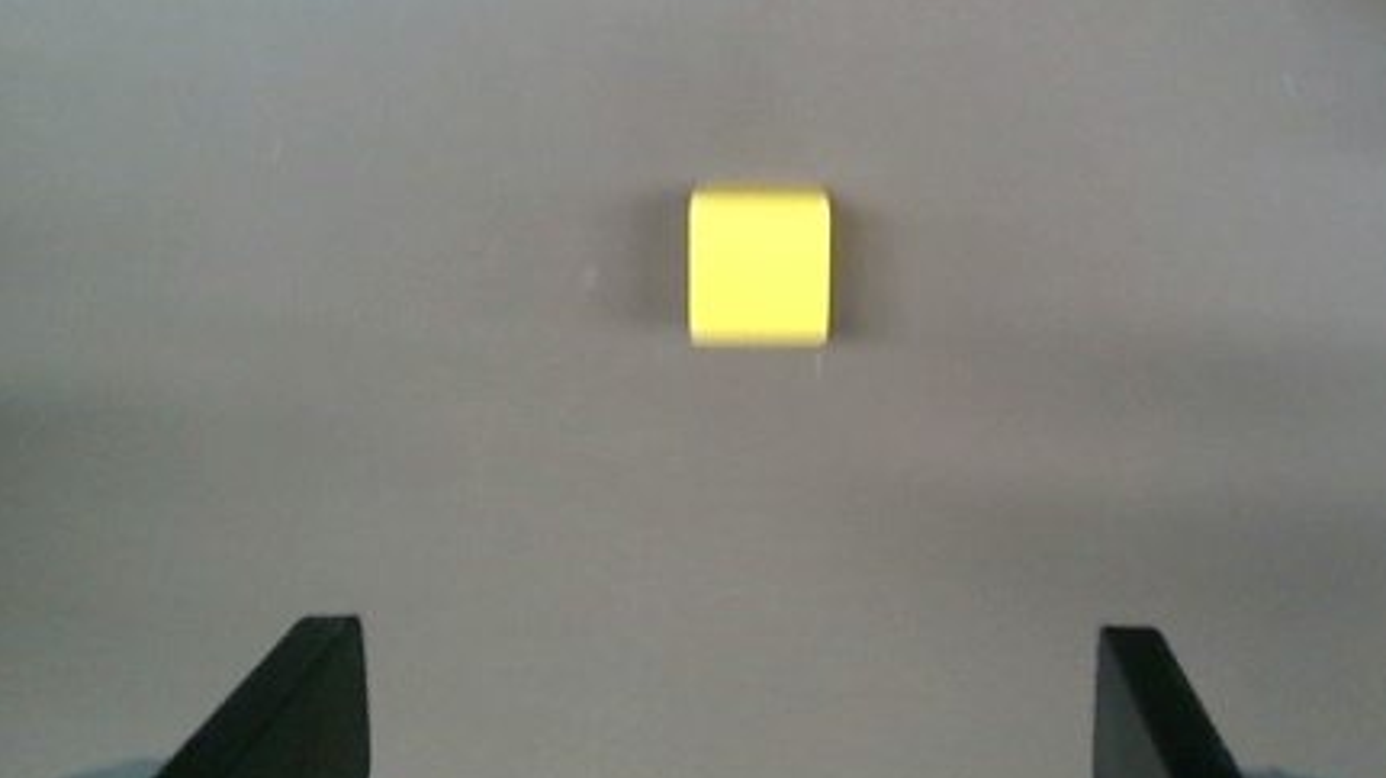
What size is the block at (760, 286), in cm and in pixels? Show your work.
Physical span ~ 5.5 cm
Opposite edges: (760, 191), (760, 345)
Apparent span = 345 - 191 = 154 px
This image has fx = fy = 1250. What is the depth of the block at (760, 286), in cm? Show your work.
Depth = focal length * physical span / apparent span = 1250 * 5.5 / 154 = 44.6 cm
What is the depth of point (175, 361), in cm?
49.2
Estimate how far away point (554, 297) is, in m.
0.49
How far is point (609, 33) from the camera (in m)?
0.48
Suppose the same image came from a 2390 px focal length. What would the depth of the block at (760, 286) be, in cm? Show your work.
Depth = focal length * physical span / apparent span = 2390 * 5.5 / 154 = 85.4 cm
